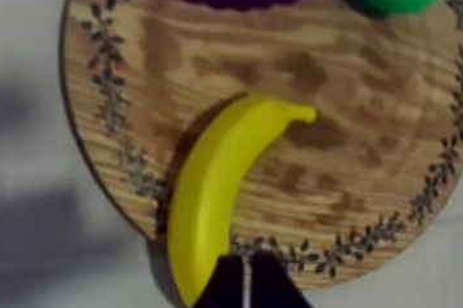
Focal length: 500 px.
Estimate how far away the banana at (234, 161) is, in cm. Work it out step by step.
Actual size: about 12.1 cm
Endpoints: (169, 261), (276, 98)
Apparent size = sqrt((276 - 169)^2 + (261 - 98)^2) = 195 px
Distance = focal length * actual size / apparent size = 500 * 12.1 / 195 = 31.0 cm
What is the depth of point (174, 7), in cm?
31.0
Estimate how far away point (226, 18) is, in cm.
32.5
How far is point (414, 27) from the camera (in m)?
0.39
